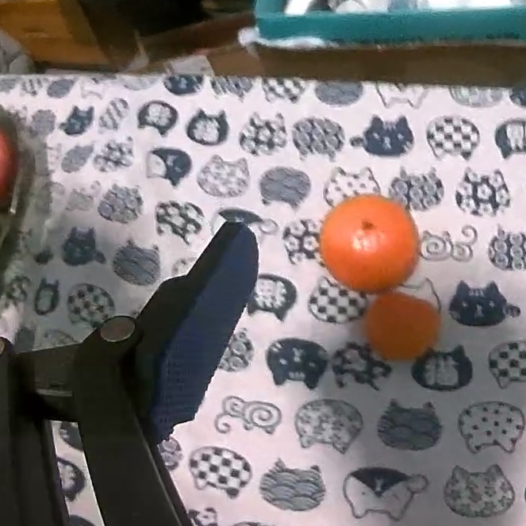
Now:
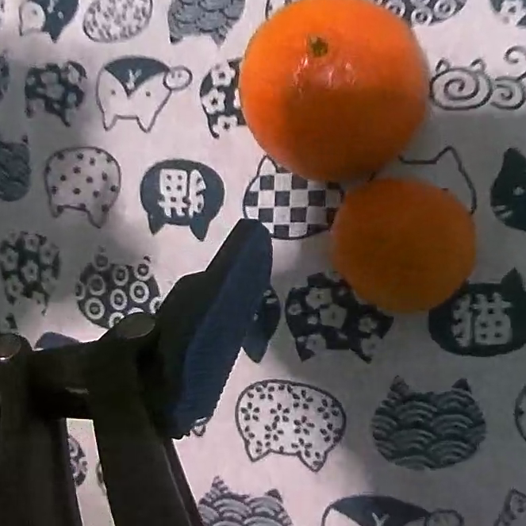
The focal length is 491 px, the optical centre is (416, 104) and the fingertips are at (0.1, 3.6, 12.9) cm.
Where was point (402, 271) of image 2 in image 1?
[398, 341]
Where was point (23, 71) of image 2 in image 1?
[153, 203]
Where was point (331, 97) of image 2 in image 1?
[373, 253]
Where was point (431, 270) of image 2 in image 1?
[414, 341]
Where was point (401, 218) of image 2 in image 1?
[402, 311]
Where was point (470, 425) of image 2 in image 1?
[433, 427]
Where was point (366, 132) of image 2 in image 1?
[387, 272]
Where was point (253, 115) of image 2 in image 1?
[328, 256]
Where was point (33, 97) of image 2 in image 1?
[162, 222]
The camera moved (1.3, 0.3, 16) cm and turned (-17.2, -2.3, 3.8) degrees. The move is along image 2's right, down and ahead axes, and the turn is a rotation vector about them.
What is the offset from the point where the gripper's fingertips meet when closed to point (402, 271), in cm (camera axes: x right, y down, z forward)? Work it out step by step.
In image 1: (398, 341)
Lens distortion: too large to triangulate
Estimated depth: about 13.8 cm
Right of the camera: about -0.4 cm
Down from the camera: about 4.9 cm
From the fingertips = (right, down, depth) - fingertips = (-0.4, 4.9, 13.8) - (0.1, 3.6, 12.9) = (-0.5, 1.3, 0.9) cm
Between the fingers? maybe
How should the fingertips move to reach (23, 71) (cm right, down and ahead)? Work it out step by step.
In image 1: (153, 203)
Lens distortion: too large to triangulate
Estimated depth: about 19.0 cm
Right of the camera: about -20.0 cm
Down from the camera: about -1.7 cm
From the fingertips = (right, down, depth) - fingertips = (-20.0, -1.7, 19.0) - (0.1, 3.6, 12.9) = (-20.1, -5.3, 6.1) cm
Between the fingers? no
